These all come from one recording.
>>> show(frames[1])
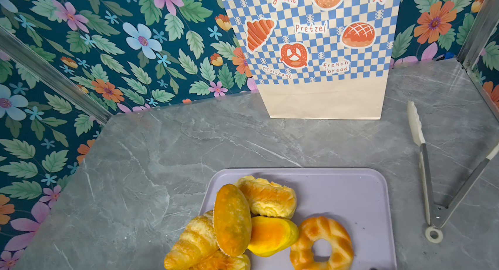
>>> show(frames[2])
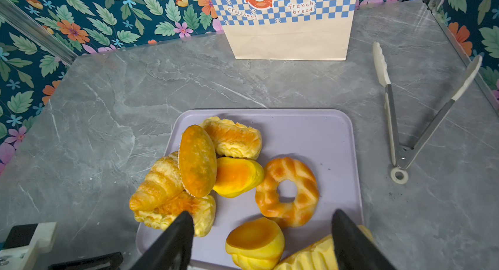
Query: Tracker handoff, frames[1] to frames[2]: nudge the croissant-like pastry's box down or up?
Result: Up
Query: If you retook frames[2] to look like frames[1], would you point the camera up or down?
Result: Up
